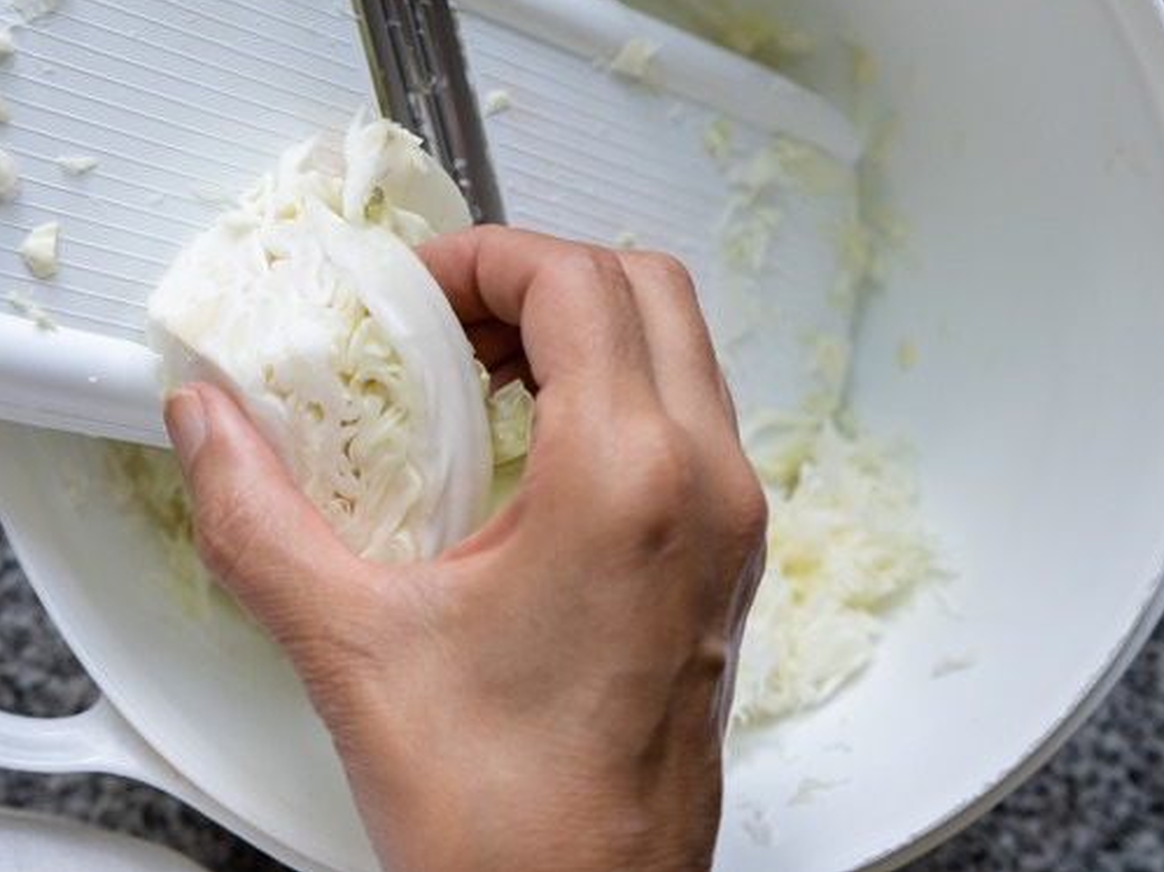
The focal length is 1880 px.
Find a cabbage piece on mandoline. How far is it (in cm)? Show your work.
Position in the image: (344, 339)
Opposite edges: (278, 166), (428, 558)
Size in the image = √((428 − 278)² + (558 − 166)²) = 420 px
Actual size ≈ 9.3 cm
Depth = focal length × actual size / size in the image = 1880 × 9.3 / 420 = 41.6 cm
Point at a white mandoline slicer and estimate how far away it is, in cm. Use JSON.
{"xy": [131, 78], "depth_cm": 42.9}
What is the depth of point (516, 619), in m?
0.35
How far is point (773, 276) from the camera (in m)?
0.55
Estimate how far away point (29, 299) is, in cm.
41.0
